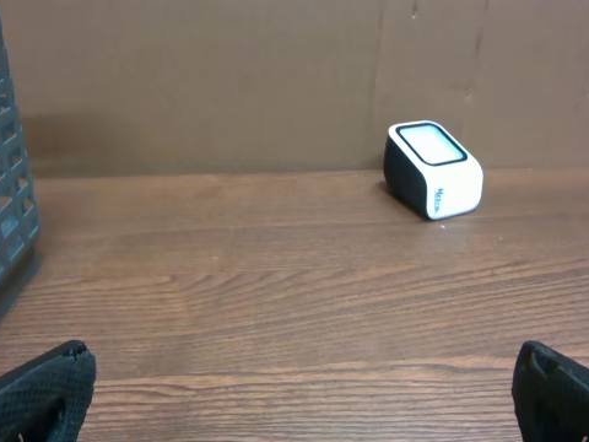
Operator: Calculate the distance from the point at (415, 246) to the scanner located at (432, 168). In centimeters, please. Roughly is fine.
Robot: 10 centimeters
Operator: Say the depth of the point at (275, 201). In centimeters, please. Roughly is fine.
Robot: 54 centimeters
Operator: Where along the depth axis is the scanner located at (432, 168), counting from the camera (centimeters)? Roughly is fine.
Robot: 48 centimeters
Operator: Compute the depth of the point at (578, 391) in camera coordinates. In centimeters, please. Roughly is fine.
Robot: 7 centimeters
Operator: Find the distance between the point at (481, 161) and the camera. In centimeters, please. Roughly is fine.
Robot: 65 centimeters
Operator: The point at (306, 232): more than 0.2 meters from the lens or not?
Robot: yes
